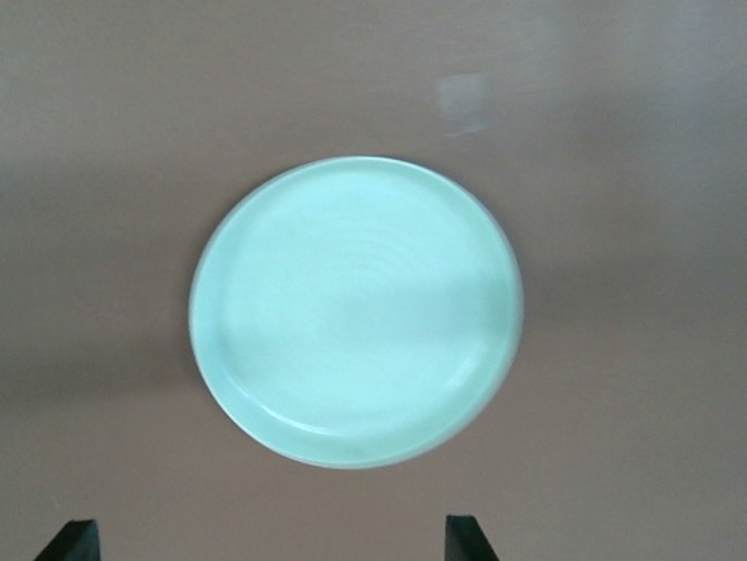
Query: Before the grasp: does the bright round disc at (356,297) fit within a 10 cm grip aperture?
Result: Nope
